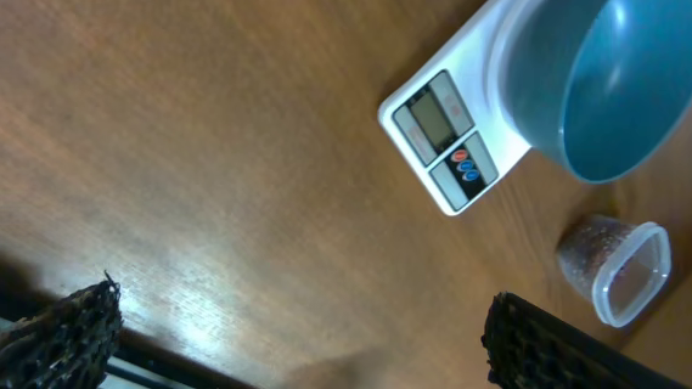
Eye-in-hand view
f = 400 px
Q1. Relative to my fingertips, how far to the side is the red button at <459, 157>, in centimeters? Format: JSON Count left as positive.
A1. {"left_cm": -13.3}

Q2. Find the distance between the scale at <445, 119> and the camera. Report lengths in centimeters. Format: JSON
A2. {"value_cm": 32.6}

Q3. In which lateral direction, left or right, does the scale sit relative to the gripper? Format: JSON
A3. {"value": "right"}

Q4. Forward distance along the gripper's pointing direction, fingertips to the red button at <459, 157>, in centimeters? Format: JSON
A4. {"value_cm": 25.0}

